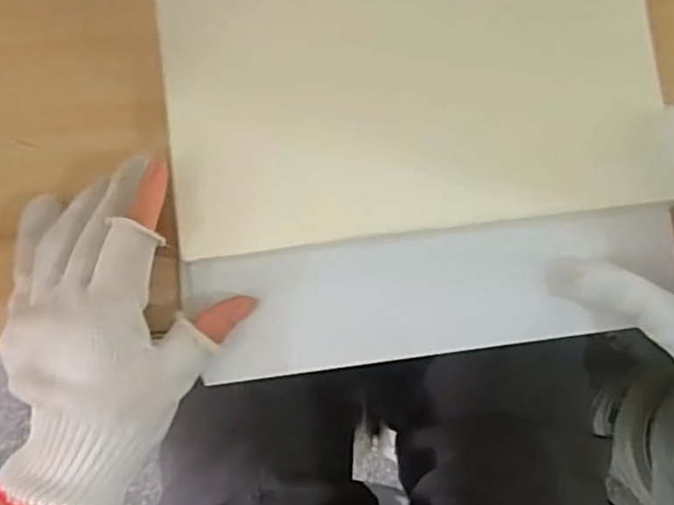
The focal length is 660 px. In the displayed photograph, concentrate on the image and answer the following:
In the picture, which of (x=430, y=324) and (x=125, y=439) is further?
(x=430, y=324)

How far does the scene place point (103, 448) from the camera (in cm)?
30.9

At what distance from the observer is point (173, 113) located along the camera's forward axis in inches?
14.23

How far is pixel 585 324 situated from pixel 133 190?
0.24 m

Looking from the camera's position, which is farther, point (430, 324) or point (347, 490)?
point (347, 490)

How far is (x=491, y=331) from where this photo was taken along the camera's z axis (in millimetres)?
354

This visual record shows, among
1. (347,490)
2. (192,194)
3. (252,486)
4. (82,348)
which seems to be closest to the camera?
(82,348)

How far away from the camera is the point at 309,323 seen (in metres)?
0.36

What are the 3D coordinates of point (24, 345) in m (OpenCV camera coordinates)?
(-0.148, 0.046, 0.325)

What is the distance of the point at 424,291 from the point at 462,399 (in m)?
0.19

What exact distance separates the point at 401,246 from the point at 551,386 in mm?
211

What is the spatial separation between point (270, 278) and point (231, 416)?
179 mm

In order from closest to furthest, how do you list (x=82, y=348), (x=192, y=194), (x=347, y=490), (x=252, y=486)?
(x=82, y=348) → (x=192, y=194) → (x=252, y=486) → (x=347, y=490)

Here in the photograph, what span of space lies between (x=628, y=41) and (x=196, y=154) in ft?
0.79

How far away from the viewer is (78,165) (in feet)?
1.23

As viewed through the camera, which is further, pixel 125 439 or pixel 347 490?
pixel 347 490

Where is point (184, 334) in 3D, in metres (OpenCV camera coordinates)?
(-0.075, 0.042, 0.332)

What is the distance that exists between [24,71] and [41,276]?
12.5cm

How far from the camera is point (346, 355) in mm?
359

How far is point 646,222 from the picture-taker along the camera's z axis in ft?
1.16

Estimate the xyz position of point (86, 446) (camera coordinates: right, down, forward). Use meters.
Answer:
(-0.115, 0.090, 0.308)

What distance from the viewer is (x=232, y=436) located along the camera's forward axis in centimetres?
49.2

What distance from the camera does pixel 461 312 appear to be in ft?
1.18
